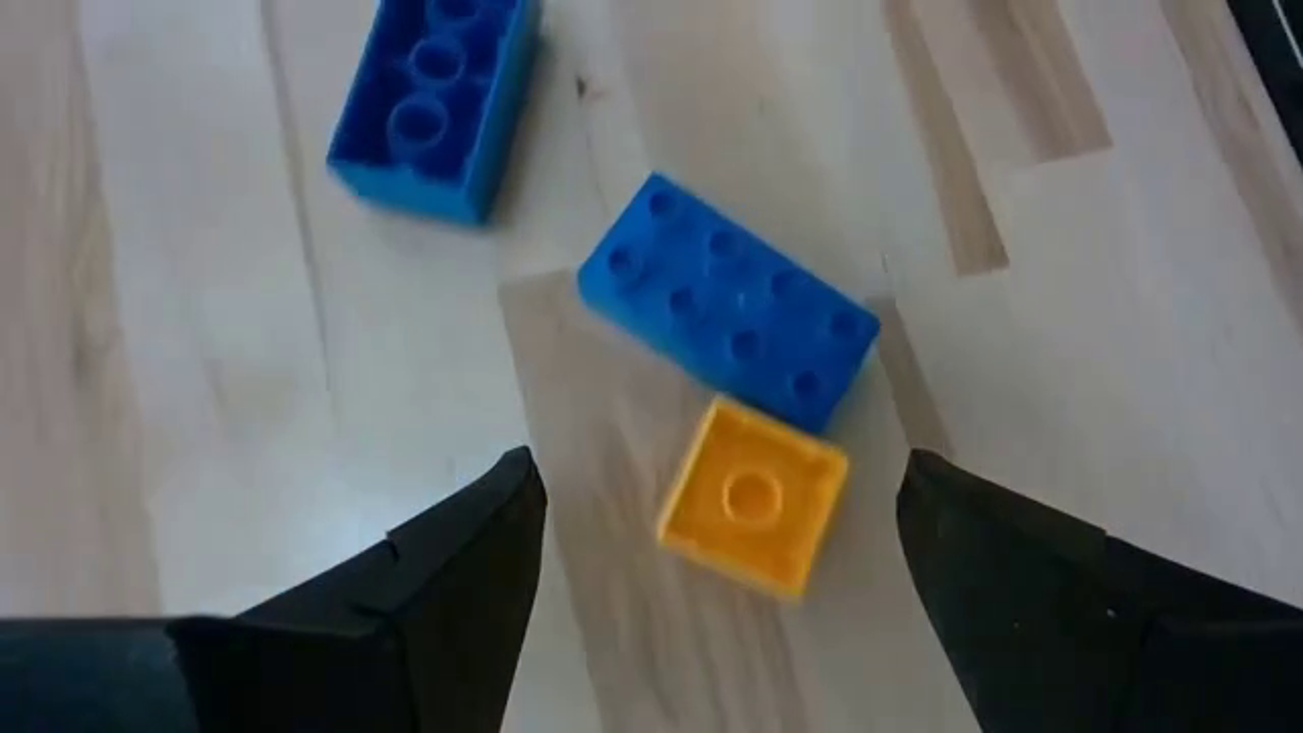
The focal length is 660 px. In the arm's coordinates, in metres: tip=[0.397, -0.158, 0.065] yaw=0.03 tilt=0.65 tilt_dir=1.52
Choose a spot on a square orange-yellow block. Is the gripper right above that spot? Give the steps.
Square orange-yellow block: pixel (762, 475)
Spot straight below the gripper: (697, 505)
Offset right in the picture ~ 0.014 m
Offset up in the picture ~ 0.006 m
Picture right, in the arm's axes = (cos(yaw), sin(yaw)) = (cos(0.03), sin(0.03)) = (1.000, 0.030)
Picture up, in the arm's axes = (-sin(yaw), cos(yaw)) = (-0.030, 1.000)
Move = offset right * picture right + offset up * picture up = 0.014 * (1.000, 0.030) + 0.006 * (-0.030, 1.000) = (0.014, 0.006) m
New position = tip + move = (0.397, -0.158) + (0.014, 0.006) = (0.411, -0.152) m
Length of the move = sqrt(0.014**2 + 0.006**2) = 0.015 m
Lined up (within 0.02 m)? 0.015 < 0.02, so yes
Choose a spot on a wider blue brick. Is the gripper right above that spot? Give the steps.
Wider blue brick: pixel (703, 292)
Spot straight below the gripper: (697, 505)
Offset right in the picture ~ 0.001 m
Offset up in the picture ~ 0.046 m
Picture right, in the arm's axes = (cos(yaw), sin(yaw)) = (cos(0.03), sin(0.03)) = (1.000, 0.030)
Picture up, in the arm's axes = (-sin(yaw), cos(yaw)) = (-0.030, 1.000)
Move = offset right * picture right + offset up * picture up = 0.001 * (1.000, 0.030) + 0.046 * (-0.030, 1.000) = (0.000, 0.046) m
New position = tip + move = (0.397, -0.158) + (0.000, 0.046) = (0.397, -0.112) m
Length of the move = sqrt(0.000**2 + 0.046**2) = 0.046 m
Lined up (within 0.02 m)? 0.046 >= 0.02, so no
